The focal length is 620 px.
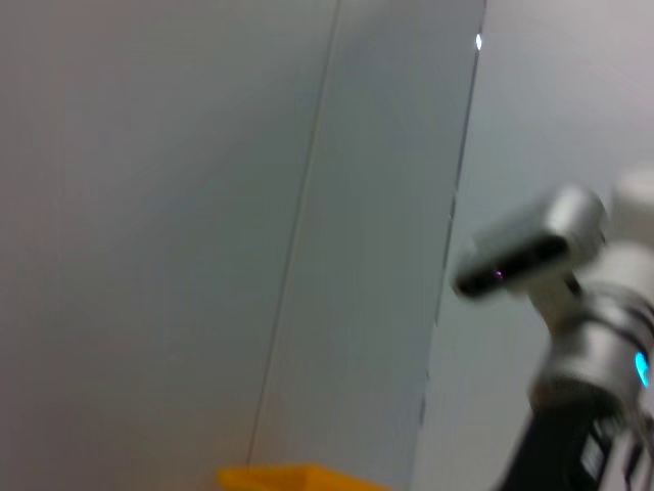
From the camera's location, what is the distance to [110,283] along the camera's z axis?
49.8 centimetres

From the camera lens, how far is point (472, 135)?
3.443ft

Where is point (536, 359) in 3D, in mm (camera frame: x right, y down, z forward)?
(312, 161, 901)

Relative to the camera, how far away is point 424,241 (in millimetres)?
955

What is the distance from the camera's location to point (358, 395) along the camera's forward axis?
81.9cm

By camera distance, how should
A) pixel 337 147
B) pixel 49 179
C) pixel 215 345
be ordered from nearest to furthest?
1. pixel 49 179
2. pixel 215 345
3. pixel 337 147

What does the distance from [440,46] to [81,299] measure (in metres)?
0.706

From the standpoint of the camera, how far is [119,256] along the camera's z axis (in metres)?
0.503

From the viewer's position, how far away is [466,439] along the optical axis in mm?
930

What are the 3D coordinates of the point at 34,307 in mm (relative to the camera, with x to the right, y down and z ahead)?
(-203, 42, 447)

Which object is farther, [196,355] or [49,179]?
[196,355]

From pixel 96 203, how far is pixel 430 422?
0.665 metres

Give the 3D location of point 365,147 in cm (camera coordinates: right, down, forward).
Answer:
(5.9, -12.9, 80.1)

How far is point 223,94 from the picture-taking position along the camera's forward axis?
59.1 cm

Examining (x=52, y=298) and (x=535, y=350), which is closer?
(x=52, y=298)

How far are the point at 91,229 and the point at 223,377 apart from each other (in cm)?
20.7

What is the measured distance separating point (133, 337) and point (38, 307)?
0.291ft

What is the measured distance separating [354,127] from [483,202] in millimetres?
328

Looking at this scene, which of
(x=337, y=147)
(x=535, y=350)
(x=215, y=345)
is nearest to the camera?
(x=215, y=345)

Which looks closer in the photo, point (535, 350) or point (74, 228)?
point (74, 228)

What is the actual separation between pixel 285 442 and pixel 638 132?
2.182 ft

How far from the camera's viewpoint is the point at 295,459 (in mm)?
715

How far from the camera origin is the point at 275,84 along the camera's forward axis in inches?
25.69
